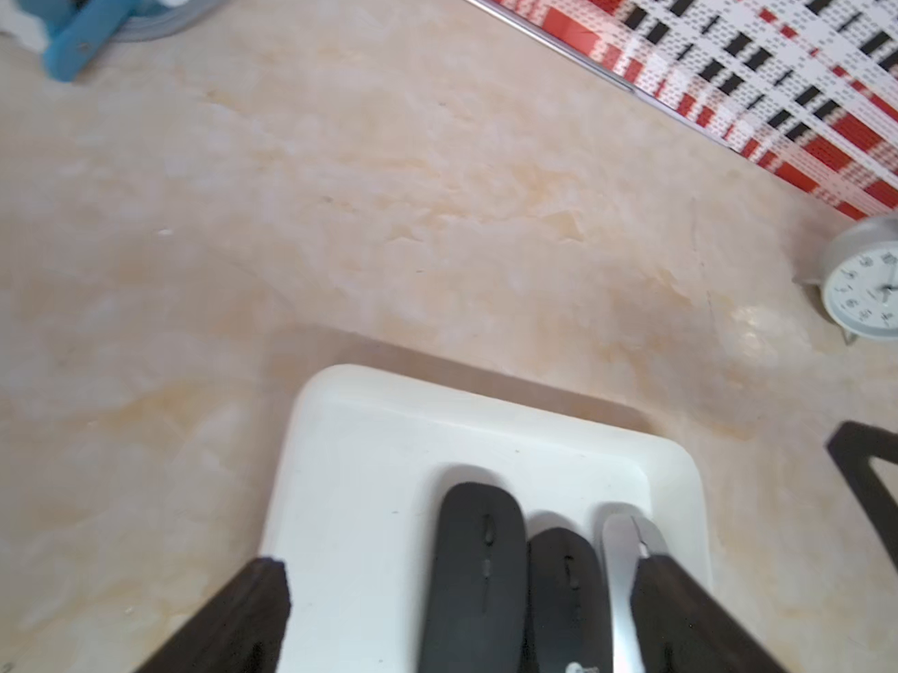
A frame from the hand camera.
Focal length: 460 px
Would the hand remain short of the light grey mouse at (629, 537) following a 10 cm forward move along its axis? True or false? true
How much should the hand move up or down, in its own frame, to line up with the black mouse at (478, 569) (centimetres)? The TCP, moving up or down in the gripper's frame to center on the black mouse at (478, 569), needs to go 13.3 cm down.
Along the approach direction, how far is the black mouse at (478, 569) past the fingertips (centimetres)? That'd be 10.2 cm.
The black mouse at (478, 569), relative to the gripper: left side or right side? Going by the photo, right.
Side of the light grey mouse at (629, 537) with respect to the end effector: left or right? I'm going with right.
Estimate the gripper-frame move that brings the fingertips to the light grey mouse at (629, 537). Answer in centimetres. Shift 11.5 cm to the right, 16.4 cm down and 14.6 cm forward.
